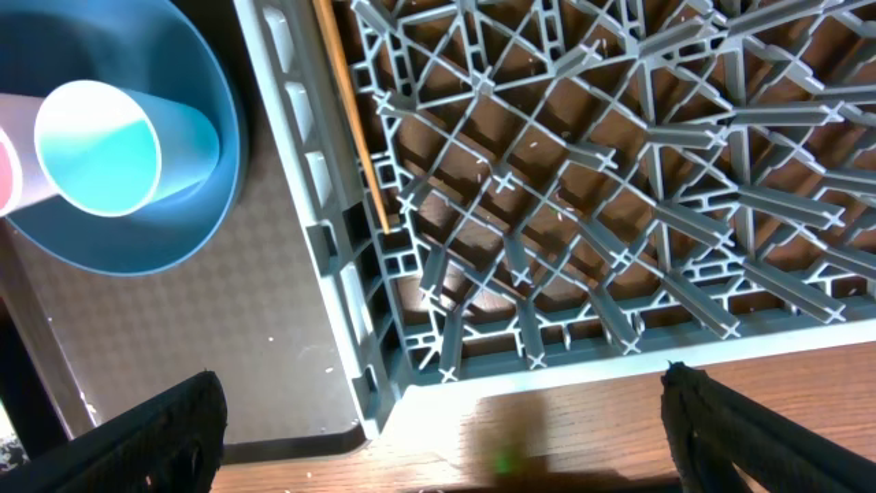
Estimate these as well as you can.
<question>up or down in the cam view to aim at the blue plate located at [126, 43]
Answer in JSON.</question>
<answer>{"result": "up"}</answer>
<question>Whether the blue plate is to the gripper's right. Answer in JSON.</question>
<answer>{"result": false}</answer>
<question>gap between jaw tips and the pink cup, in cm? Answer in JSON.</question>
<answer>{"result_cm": 30.7}</answer>
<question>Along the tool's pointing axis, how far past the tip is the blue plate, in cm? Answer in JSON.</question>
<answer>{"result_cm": 27.8}</answer>
